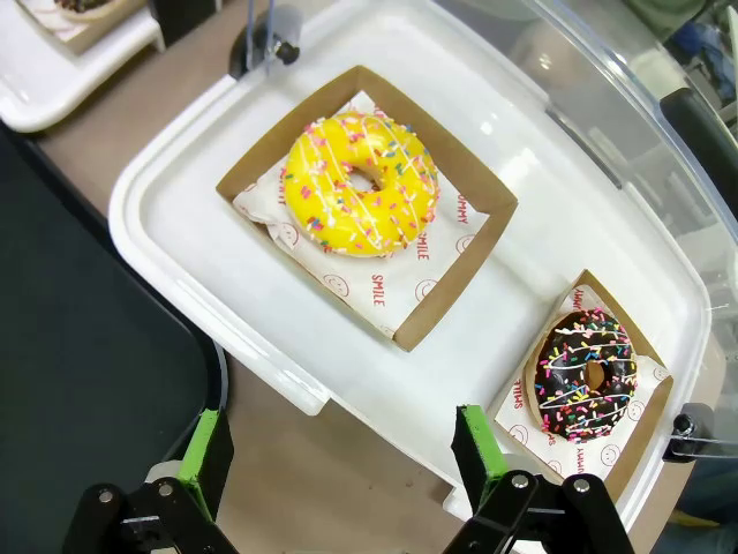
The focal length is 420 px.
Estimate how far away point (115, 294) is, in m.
0.224
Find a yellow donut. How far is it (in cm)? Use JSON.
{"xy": [352, 222], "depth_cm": 22.5}
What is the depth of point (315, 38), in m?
0.261
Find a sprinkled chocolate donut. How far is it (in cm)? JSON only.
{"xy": [582, 389], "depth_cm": 24.4}
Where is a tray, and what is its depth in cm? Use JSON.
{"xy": [216, 268], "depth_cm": 23.4}
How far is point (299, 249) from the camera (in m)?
0.245
